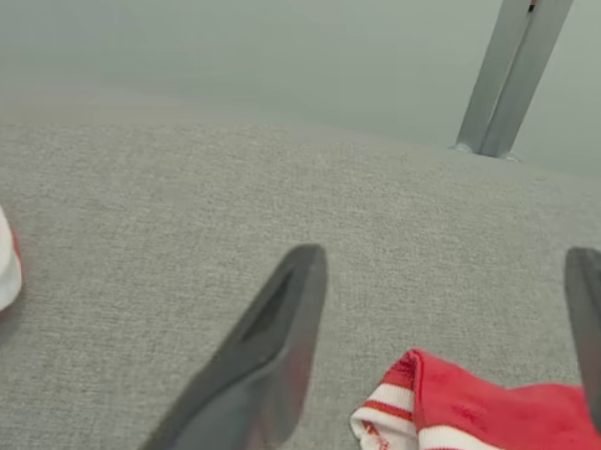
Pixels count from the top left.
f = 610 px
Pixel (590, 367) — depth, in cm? 8.1 centimeters.
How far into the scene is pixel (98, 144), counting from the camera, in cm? 34.6 centimeters.
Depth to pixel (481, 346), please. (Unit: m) 0.254 meters.
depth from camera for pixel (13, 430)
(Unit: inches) 8.0 inches.
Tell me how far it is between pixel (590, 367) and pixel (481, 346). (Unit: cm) 17.9 centimeters.
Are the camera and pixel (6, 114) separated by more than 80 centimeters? No.
